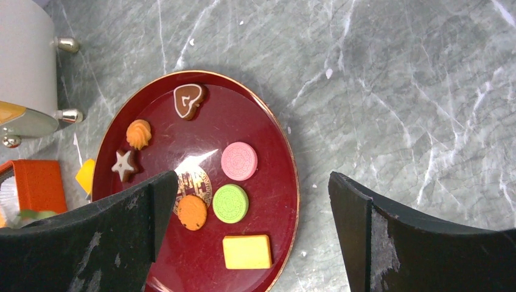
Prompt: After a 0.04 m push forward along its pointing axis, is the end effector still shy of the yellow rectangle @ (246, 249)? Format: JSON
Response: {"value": false}

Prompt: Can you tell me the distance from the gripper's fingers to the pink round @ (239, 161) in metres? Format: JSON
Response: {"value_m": 0.159}

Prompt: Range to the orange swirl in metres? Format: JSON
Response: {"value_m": 0.364}

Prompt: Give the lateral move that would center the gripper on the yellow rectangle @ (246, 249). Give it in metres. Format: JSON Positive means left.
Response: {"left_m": 0.013}

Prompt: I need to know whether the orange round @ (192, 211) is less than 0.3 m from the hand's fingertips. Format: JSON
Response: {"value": true}

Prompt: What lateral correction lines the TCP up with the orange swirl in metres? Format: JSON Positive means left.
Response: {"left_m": 0.166}

